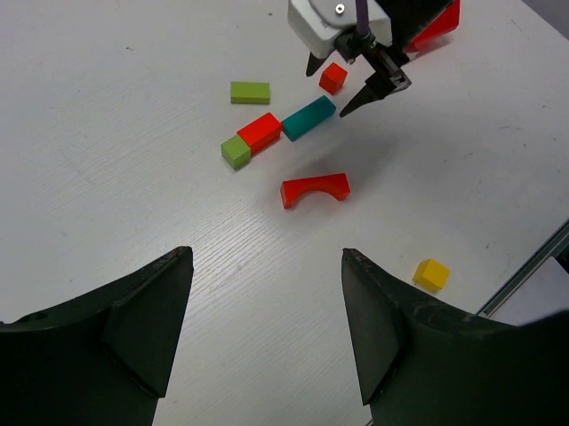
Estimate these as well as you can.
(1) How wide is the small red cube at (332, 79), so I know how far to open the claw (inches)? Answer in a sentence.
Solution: To fit around the small red cube at (332, 79), the fingers should spread 1.3 in.
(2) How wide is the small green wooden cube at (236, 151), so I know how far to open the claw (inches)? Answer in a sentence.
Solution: To fit around the small green wooden cube at (236, 151), the fingers should spread 1.2 in.
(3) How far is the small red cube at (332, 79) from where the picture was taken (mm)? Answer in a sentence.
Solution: The small red cube at (332, 79) sits 450 mm from the camera.
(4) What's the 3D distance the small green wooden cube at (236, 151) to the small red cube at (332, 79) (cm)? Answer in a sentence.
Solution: A straight line from the small green wooden cube at (236, 151) to the small red cube at (332, 79) would be 16.5 cm long.
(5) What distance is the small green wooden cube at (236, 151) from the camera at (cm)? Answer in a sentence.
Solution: The small green wooden cube at (236, 151) appears at a camera distance of 39.8 cm.
